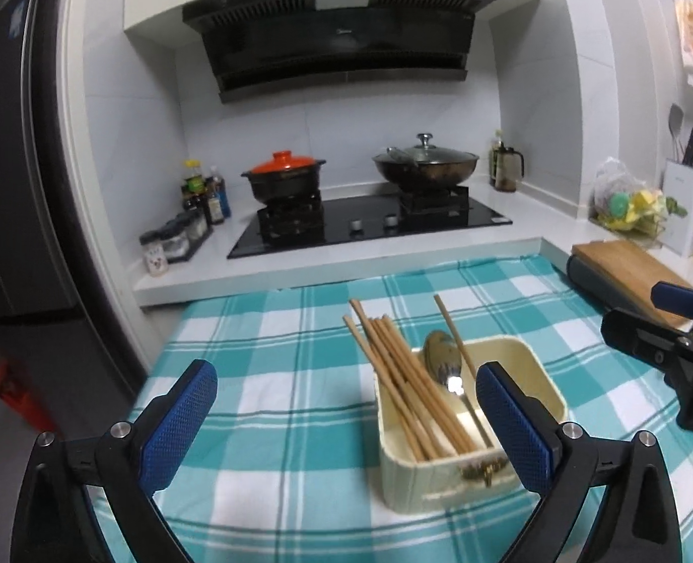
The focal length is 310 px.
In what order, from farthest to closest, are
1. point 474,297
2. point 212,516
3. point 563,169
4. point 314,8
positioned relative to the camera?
point 563,169
point 314,8
point 474,297
point 212,516

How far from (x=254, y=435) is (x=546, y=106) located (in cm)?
114.6

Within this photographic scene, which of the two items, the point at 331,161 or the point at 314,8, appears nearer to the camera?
the point at 314,8

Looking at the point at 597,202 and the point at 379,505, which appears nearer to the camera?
the point at 379,505

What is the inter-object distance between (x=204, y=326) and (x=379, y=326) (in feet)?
1.423

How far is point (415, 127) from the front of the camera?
105.5 centimetres

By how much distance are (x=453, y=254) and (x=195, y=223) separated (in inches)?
28.78

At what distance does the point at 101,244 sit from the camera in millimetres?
529

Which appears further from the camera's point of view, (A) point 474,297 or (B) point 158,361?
(A) point 474,297

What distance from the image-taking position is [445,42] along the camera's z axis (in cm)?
76.8

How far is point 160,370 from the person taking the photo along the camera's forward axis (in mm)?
472

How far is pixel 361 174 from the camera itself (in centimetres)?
113.4

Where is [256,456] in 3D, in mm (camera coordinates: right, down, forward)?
(-109, 214, 324)

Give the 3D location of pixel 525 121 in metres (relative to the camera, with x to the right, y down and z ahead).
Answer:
(0.649, -0.574, 0.878)

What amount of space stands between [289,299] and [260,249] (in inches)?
7.30

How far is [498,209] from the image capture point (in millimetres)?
856

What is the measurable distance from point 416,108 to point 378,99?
0.147m

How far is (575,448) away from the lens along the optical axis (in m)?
0.055

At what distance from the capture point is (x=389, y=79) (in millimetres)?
960

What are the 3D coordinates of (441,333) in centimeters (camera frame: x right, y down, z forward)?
(9.1, 4.9, 28.4)

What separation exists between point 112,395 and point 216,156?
92.8 cm

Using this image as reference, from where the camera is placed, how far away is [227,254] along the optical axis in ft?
2.411

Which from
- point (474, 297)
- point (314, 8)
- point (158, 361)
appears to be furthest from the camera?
point (314, 8)
